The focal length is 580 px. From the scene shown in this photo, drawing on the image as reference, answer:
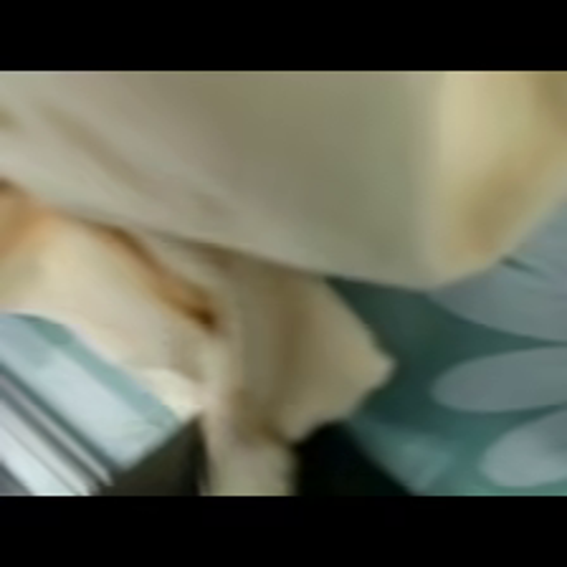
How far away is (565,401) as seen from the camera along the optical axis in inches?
4.72
